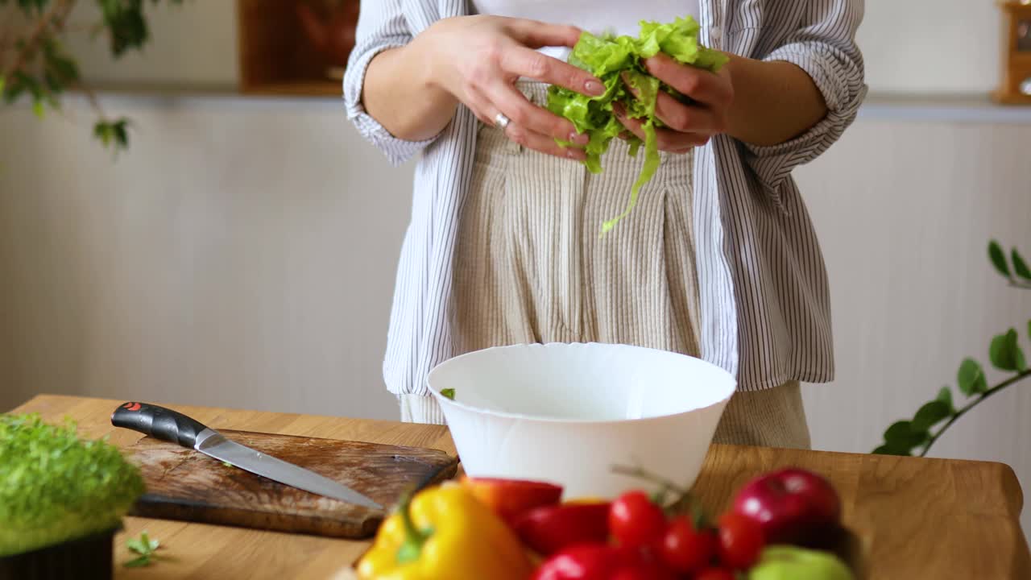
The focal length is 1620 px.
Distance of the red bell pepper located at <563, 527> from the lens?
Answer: approximately 1.02m
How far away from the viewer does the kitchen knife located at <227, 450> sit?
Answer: approximately 1.40m
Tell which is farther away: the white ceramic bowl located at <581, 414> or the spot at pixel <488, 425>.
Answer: the white ceramic bowl located at <581, 414>
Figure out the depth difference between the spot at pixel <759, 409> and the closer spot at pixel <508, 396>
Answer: approximately 0.25m
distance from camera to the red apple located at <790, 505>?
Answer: approximately 1.01m
